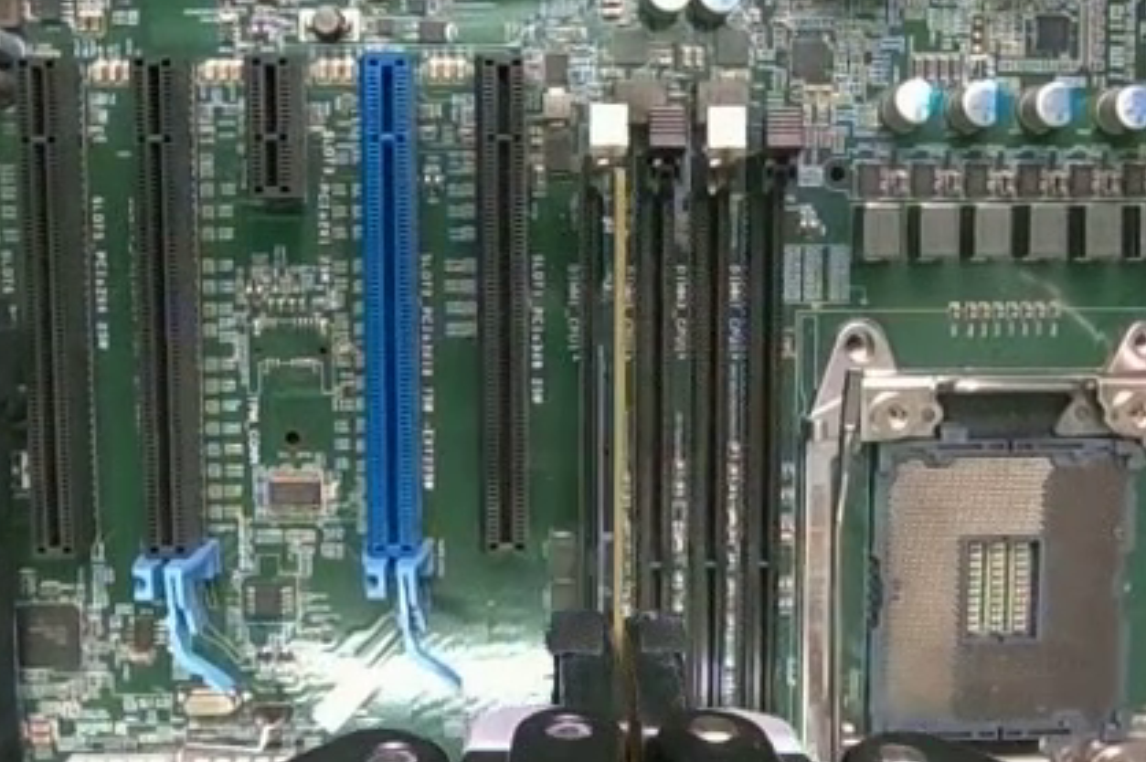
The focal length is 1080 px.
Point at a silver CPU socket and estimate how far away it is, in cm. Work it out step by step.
Pixel: (1007, 563)
Edge pixels: (996, 371), (996, 741)
Size in the image = 741 − 371 = 370 px
True size ≈ 7.3 cm
Distance = focal length × true size / size in the image = 1080 × 7.3 / 370 = 21.3 cm
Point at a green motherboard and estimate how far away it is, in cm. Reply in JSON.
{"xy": [311, 357], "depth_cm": 20.2}
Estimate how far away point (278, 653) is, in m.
0.205
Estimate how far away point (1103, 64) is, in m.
0.202
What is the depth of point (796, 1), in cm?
20.0
